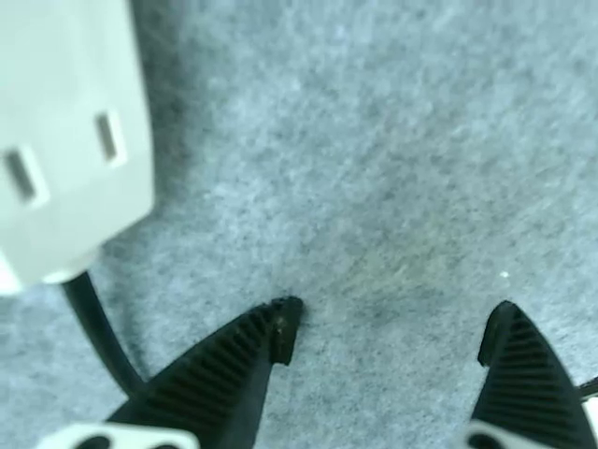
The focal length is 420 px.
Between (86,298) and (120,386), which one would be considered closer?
(86,298)

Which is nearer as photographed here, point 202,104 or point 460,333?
point 202,104

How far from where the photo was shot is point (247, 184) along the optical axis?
0.084 meters

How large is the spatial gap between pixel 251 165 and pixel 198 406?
47 mm

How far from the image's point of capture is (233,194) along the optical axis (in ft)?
0.277

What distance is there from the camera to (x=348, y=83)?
0.077m

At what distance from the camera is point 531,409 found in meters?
0.081

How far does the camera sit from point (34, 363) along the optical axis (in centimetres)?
9.7

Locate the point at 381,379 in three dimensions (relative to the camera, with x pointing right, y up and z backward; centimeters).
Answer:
(2.3, -5.0, -13.7)

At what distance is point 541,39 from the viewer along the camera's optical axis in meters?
0.079

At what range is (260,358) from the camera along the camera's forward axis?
0.302 ft

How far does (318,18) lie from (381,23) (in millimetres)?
11

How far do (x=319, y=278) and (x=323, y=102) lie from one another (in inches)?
1.75

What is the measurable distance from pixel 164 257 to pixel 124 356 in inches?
1.10

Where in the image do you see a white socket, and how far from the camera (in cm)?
(66, 140), 4.9 cm

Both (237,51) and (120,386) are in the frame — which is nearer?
(237,51)

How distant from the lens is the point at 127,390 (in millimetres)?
105

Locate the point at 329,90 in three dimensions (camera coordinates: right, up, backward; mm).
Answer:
(4, 24, -77)
